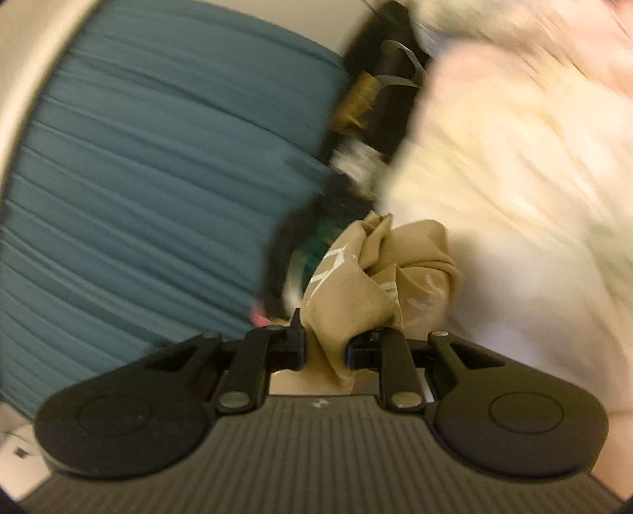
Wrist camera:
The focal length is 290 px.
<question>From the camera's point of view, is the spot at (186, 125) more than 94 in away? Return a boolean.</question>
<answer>false</answer>
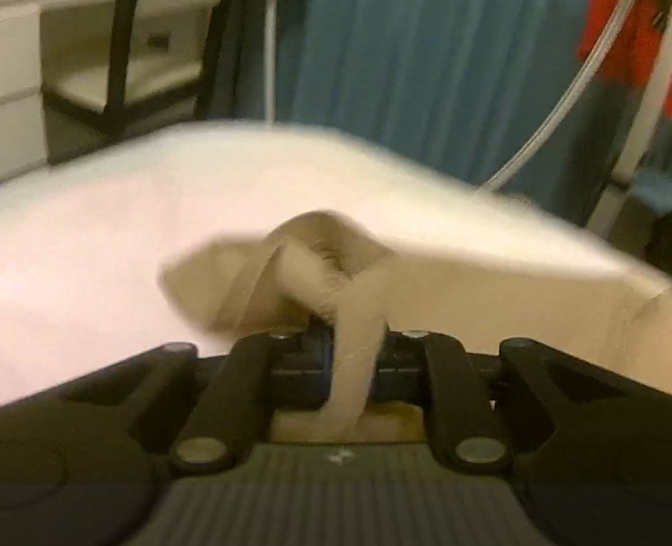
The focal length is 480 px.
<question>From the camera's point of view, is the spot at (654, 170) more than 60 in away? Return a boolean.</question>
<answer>false</answer>
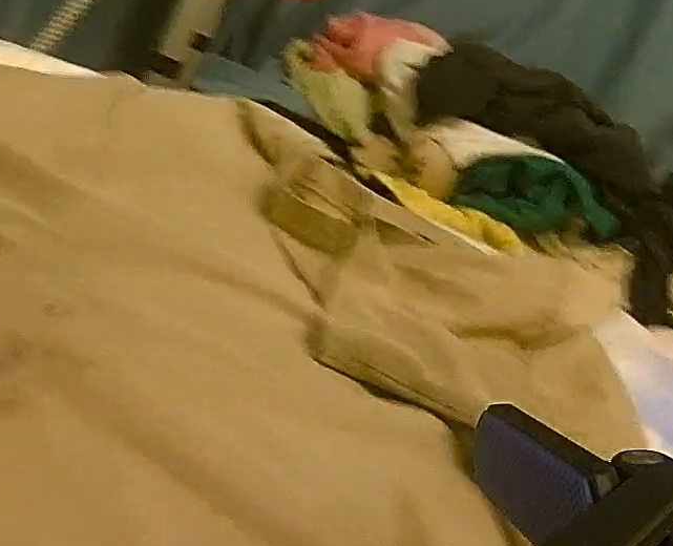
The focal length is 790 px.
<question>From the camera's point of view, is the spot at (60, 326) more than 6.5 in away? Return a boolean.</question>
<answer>true</answer>
